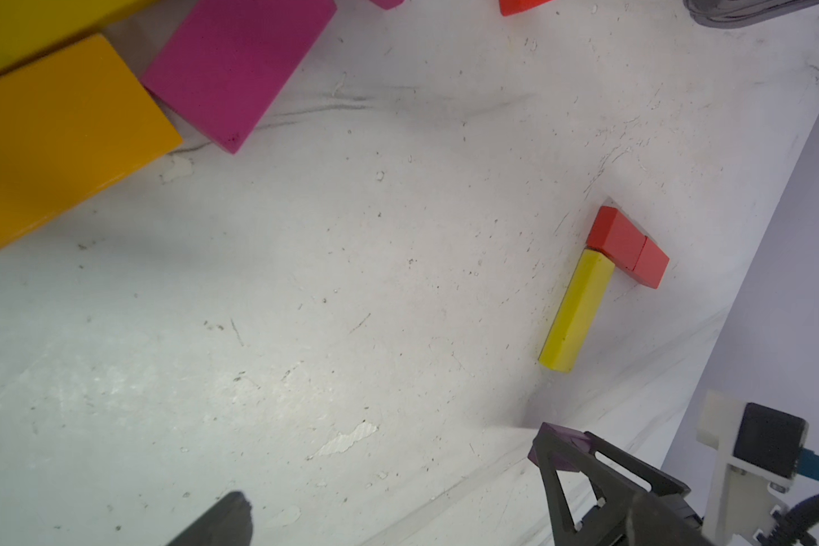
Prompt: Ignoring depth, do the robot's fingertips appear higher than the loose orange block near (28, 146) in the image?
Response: No.

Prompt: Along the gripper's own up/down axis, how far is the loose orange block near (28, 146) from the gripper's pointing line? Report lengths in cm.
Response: Up by 7.7 centimetres.

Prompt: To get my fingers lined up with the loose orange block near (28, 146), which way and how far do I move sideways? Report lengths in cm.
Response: Left by 10.6 centimetres.

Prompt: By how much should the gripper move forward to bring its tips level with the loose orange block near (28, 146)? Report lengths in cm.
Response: 4.0 centimetres.

